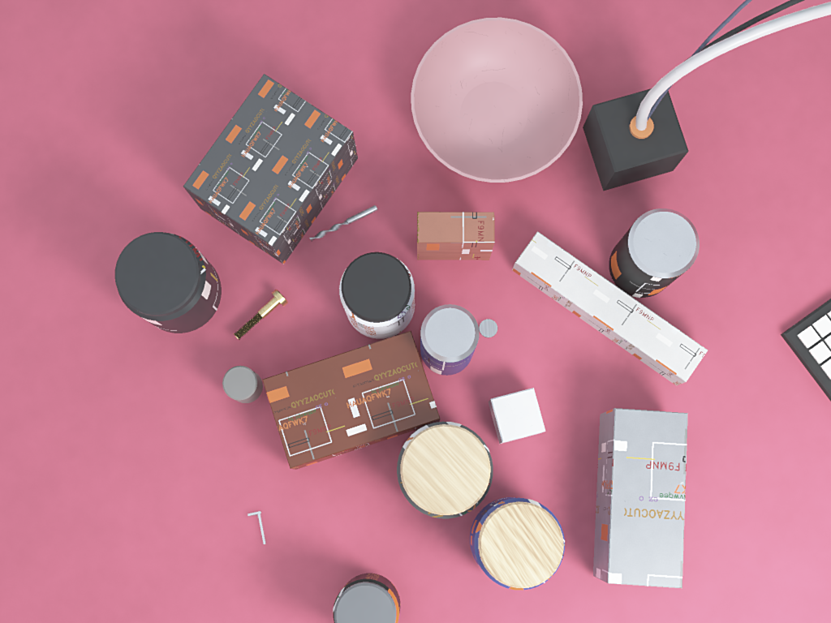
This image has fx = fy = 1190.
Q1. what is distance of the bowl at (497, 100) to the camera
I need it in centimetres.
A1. 124.3 cm.

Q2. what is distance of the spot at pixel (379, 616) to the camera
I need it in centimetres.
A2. 107.2 cm.

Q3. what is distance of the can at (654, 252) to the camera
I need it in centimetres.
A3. 109.8 cm.

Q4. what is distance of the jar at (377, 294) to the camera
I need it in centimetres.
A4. 110.0 cm.

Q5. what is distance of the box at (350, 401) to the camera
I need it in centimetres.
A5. 114.4 cm.

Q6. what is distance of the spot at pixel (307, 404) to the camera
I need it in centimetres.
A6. 114.3 cm.

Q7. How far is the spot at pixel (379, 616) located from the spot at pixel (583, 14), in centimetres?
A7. 65.2 cm.

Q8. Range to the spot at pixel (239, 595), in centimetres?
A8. 117.4 cm.

